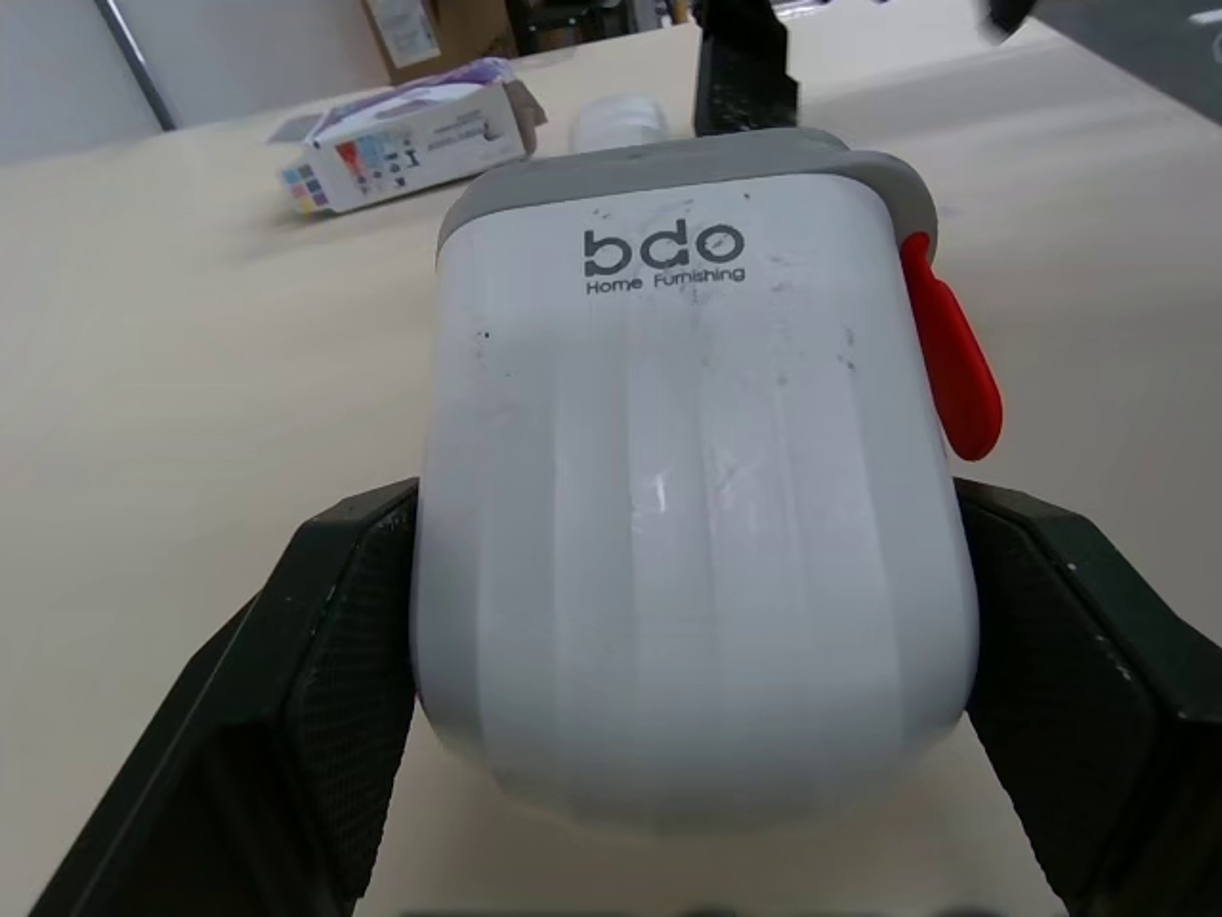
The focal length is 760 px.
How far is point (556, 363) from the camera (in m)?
0.086
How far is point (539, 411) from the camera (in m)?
0.084
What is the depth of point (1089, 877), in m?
0.066
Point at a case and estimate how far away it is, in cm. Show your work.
Location: (697, 480)
Edges: (425, 456), (956, 496)
Span in the image = sqrt((956 - 425)^2 + (496 - 456)^2) = 533 px
Actual span: about 5.8 cm
Depth = focal length * actual span / span in the image = 760 * 5.8 / 533 = 8.3 cm
